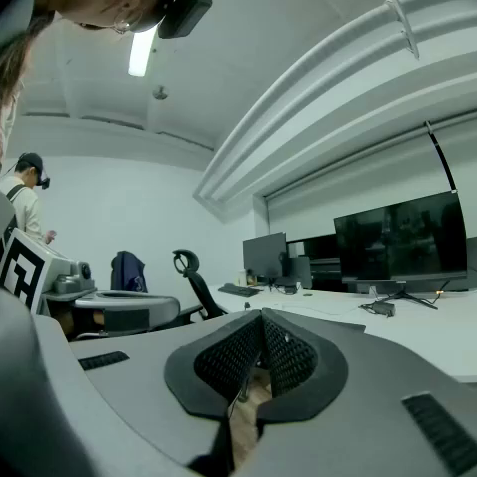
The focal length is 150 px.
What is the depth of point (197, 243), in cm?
194.3
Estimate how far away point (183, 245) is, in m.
1.828
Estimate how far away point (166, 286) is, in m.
1.597
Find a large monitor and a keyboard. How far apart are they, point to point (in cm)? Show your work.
Large monitor: at (266, 253), depth ≈ 126.4 cm
Keyboard: at (230, 288), depth ≈ 124.5 cm
Difference in the image plane ≈ 43.5 cm
Depth difference = 126.4 − 124.5 = 1.9 cm
Straight-line distance = √(difference in the image plane² + depth difference²) = √(43.5² + 1.9²) = 43.5 cm
